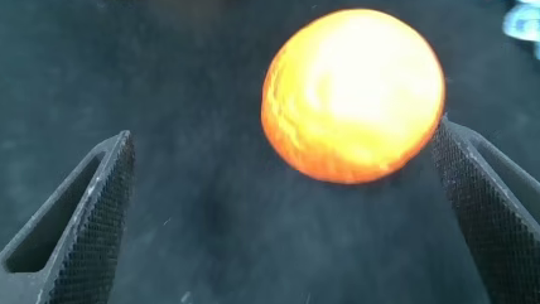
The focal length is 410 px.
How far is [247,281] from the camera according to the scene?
0.193 meters

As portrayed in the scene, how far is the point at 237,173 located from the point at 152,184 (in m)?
0.041

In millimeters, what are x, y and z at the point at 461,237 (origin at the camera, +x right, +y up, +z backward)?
(106, -48, -231)

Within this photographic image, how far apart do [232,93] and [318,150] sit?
0.064 m

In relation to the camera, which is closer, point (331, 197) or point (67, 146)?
point (67, 146)

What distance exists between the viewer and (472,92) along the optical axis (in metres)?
0.249

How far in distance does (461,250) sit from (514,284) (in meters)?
0.155

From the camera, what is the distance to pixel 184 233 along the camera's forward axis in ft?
0.618

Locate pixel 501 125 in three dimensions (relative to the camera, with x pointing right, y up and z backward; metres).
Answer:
(0.139, 0.016, -0.251)

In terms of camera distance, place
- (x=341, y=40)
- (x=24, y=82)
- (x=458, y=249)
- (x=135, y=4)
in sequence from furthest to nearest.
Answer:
(x=458, y=249) → (x=135, y=4) → (x=24, y=82) → (x=341, y=40)

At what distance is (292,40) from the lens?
0.553 ft

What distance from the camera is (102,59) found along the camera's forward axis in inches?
7.49

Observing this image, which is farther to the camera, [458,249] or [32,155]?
[458,249]

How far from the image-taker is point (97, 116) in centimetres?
18.5

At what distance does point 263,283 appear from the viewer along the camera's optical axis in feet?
0.640

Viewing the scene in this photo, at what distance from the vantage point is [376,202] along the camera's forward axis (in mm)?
220

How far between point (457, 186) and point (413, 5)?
173mm

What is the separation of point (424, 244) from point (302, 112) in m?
0.115

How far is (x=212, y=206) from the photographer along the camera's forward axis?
19.4 cm

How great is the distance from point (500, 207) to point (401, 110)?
0.073 meters

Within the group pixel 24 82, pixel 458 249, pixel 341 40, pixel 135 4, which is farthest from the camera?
pixel 458 249

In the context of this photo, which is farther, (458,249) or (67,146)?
(458,249)

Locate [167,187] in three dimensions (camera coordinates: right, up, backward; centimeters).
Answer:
(-4.8, -1.7, -18.9)
